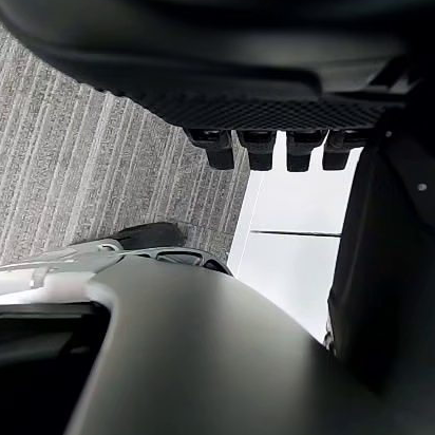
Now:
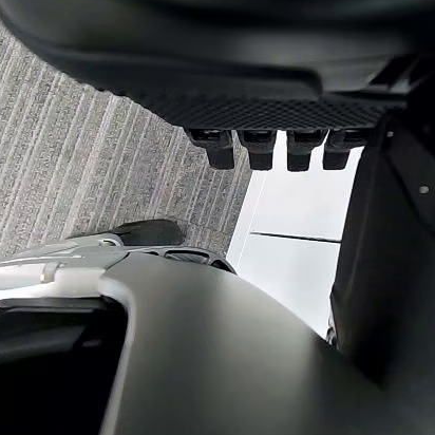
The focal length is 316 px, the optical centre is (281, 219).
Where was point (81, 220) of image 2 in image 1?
[82, 226]
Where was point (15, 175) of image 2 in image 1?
[14, 186]
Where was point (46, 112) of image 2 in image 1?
[41, 121]
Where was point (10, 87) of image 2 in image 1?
[3, 98]
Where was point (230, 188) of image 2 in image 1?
[229, 188]
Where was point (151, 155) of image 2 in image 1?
[148, 159]
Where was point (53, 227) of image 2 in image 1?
[54, 235]
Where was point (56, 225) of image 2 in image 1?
[57, 233]
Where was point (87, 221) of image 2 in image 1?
[87, 227]
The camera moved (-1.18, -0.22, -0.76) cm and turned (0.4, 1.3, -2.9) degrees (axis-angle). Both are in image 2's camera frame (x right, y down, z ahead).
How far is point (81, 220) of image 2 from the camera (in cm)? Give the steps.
Same point in image 1: (82, 226)
Lens distortion: small
Without the rotation = (82, 226) rotated by (-0.4, -1.3, 2.9) degrees = (72, 218)
Parallax in x = 72 - 81 = -9 px, too small to triangulate
Depth by eye ≈ 53.5 cm
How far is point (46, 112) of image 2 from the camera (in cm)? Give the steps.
Same point in image 1: (41, 121)
Lens distortion: small
Without the rotation = (41, 121) rotated by (-0.4, -1.3, 2.9) degrees = (35, 109)
Parallax in x = 35 - 46 = -11 px
Pixels from centre = 35 - 281 = -246 px
Depth = (focal length * move right - pixels from centre * move ahead) / parallax = (316 * (-1.18) - (-246) * (-0.76)) / (-11) = (-372.88 - 186.96) / (-11) = -559.84 / (-11) = 50.9 cm
